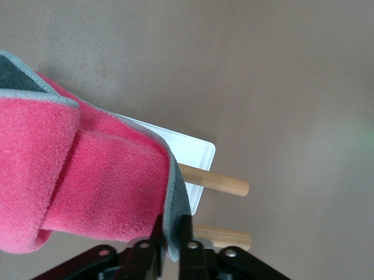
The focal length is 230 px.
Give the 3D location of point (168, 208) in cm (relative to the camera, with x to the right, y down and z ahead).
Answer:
(-1.3, 4.1, 14.0)

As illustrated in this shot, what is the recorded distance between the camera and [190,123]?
30.0cm

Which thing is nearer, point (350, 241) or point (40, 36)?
point (40, 36)

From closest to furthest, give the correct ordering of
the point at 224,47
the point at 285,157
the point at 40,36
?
the point at 40,36 → the point at 224,47 → the point at 285,157

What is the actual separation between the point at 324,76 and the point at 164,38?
0.830ft

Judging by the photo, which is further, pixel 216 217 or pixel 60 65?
pixel 216 217

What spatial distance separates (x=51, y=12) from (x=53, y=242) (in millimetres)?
263

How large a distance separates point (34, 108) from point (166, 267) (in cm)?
27.8

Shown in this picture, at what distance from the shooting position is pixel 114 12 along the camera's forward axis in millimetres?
258

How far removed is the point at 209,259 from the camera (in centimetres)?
11.3

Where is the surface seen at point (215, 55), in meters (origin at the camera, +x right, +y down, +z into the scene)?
(0.036, -0.115, 0.297)

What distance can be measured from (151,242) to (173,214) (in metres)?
0.02

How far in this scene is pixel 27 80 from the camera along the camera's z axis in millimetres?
159

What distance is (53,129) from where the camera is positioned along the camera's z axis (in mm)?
135

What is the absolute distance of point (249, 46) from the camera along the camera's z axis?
0.31 metres

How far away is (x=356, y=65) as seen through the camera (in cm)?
36.5

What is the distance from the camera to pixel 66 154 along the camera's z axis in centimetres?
14.1
